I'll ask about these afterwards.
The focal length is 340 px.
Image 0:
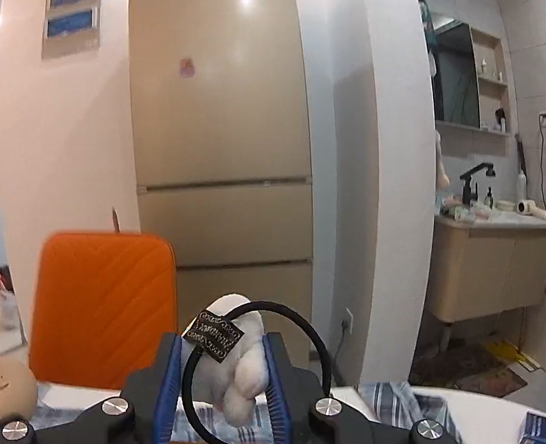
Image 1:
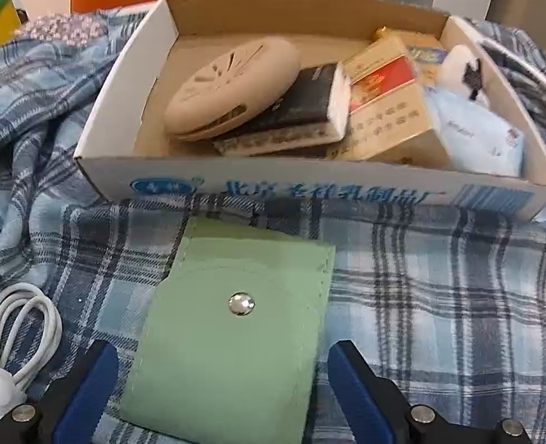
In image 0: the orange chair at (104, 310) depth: 56 centimeters
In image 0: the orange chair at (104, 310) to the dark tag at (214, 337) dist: 55 centimeters
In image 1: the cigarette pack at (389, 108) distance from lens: 14 centimeters
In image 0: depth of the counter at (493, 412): 32 centimeters
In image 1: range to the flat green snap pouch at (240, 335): 13 centimeters
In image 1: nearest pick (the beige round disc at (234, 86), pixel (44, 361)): Pixel (44, 361)
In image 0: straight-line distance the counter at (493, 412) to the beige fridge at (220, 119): 92 centimeters
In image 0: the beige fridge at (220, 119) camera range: 93 centimeters
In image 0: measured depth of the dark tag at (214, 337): 11 centimeters
